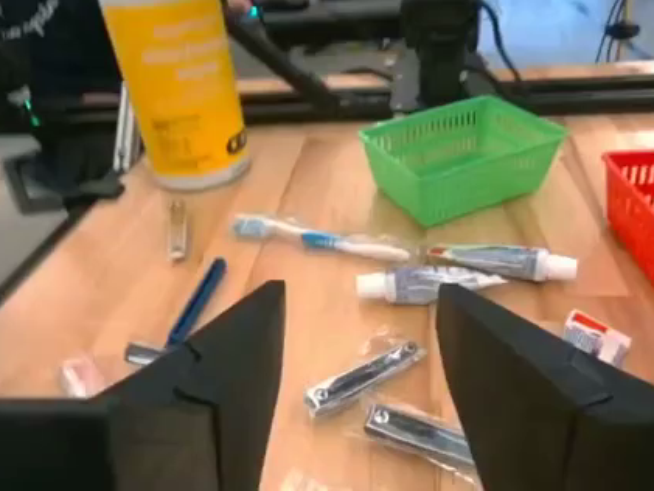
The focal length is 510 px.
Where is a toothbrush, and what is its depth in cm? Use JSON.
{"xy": [253, 226], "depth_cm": 44.1}
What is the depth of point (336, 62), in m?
0.944
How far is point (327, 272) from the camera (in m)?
0.390
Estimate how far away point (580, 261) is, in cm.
37.1
